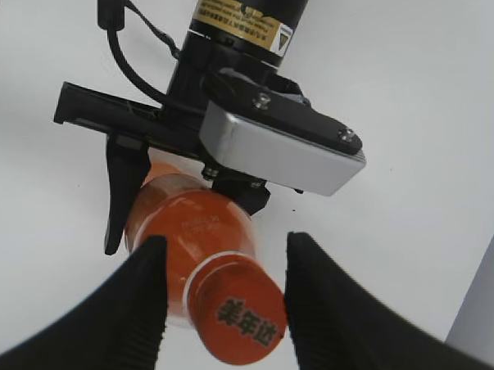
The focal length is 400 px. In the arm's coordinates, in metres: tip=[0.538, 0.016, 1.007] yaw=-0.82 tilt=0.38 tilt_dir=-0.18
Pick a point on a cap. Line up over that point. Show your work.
Cap: pixel (245, 322)
Where the gripper would land: (218, 250)
Error right in the picture ≈ 0.003 m
Error up in the picture ≈ -0.018 m
Picture right, in the arm's axes = (cos(yaw), sin(yaw)) = (cos(-0.82), sin(-0.82)) = (0.682, -0.731)
Picture up, in the arm's axes = (-sin(yaw), cos(yaw)) = (0.731, 0.682)
Move = error right · picture right + error up · picture up = 0.003 · (0.682, -0.731) + (-0.018) · (0.731, 0.682) = (-0.011, -0.014) m
New position = tip + move = (0.538, 0.016) + (-0.011, -0.014) = (0.527, 0.002) m
Distance to move = √((-0.011)² + (-0.014)²) = 0.018 m
Lined up before the move (within 0.02 m)? 0.018 < 0.02, so yes
